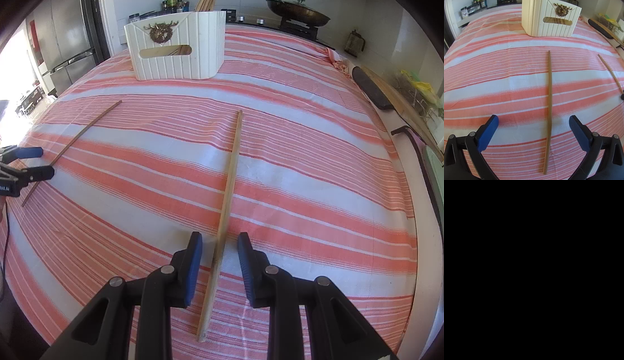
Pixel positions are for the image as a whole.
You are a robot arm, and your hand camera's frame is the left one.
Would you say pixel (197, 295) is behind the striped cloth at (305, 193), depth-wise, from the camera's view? Nope.
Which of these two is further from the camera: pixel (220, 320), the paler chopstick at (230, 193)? The paler chopstick at (230, 193) is farther.
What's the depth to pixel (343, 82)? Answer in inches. 12.6 in.
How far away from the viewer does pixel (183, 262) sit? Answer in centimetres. 8.0 cm or so.
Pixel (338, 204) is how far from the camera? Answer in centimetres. Its depth is about 13.9 cm.
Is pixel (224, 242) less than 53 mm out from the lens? Nope.
